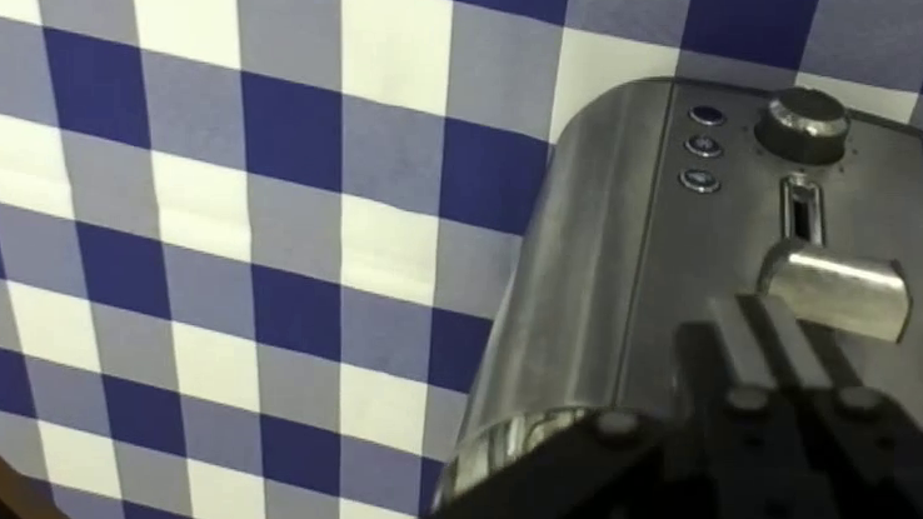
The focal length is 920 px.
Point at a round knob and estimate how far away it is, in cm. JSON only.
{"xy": [806, 126], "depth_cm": 26.2}
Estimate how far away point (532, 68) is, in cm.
32.9
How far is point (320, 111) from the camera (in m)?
0.35
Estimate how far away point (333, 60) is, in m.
0.34
